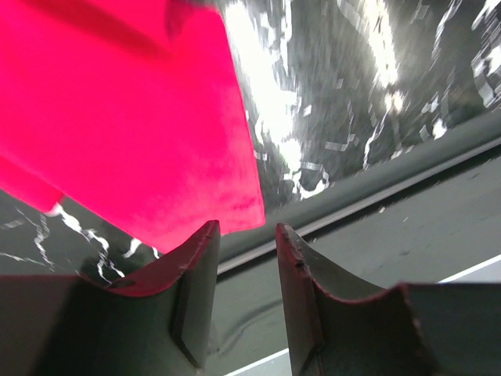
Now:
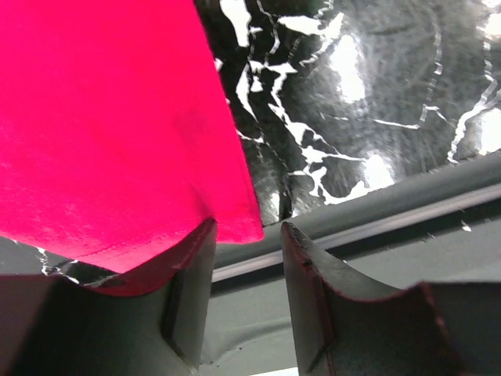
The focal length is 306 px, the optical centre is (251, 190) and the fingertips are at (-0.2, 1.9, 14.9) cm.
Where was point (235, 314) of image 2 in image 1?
[238, 296]
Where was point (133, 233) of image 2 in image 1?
[173, 218]
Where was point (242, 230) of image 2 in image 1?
[253, 217]
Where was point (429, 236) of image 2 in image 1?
[362, 218]
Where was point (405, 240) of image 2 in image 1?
[349, 221]
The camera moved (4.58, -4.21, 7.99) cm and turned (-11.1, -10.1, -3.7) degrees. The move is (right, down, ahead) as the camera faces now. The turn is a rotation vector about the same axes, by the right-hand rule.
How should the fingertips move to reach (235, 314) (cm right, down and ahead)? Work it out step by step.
In image 1: (238, 296)
Lens distortion: small
Corrected for the turn = (238, 296) rotated by (11.1, 10.1, 3.7) degrees = (287, 234)
Shift in y = 234 - 314 = -80 px
Pixels from centre = 234 - 190 = 44 px
Depth = (focal length * move down - pixels from centre * move ahead) / shift = (306 * (-4.21) - 44 * 7.99) / (-80) = (-1288.26 - 351.56) / (-80) = -1639.82 / (-80) = 20.5 cm
Right of the camera = (x - centre x) * depth / focal length = (235 - 251) * 20.5 / 306 = -1.1 cm
Down from the camera = (y - centre y) * depth / focal length = (314 - 190) * 20.5 / 306 = 8.3 cm
From the fingertips = (right, down, depth) - fingertips = (-1.1, 8.3, 20.5) - (-0.2, 1.9, 14.9) = (-0.9, 6.4, 5.6) cm
Between the fingers? no
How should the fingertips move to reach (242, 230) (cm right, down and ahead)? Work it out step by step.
In image 1: (253, 217)
Lens distortion: small
Corrected for the turn = (253, 217) rotated by (11.1, 10.1, 3.7) degrees = (308, 159)
Shift in y = 159 - 230 = -71 px
Pixels from centre = 159 - 190 = -31 px
Depth = (focal length * move down - pixels from centre * move ahead) / shift = (306 * (-4.21) - (-31) * 7.99) / (-71) = (-1288.26 - (-247.69)) / (-71) = -1040.57 / (-71) = 14.7 cm
Right of the camera = (x - centre x) * depth / focal length = (242 - 251) * 14.7 / 306 = -0.4 cm
Down from the camera = (y - centre y) * depth / focal length = (230 - 190) * 14.7 / 306 = 1.9 cm
From the fingertips = (right, down, depth) - fingertips = (-0.4, 1.9, 14.7) - (-0.2, 1.9, 14.9) = (-0.2, 0.0, -0.2) cm
Between the fingers? yes
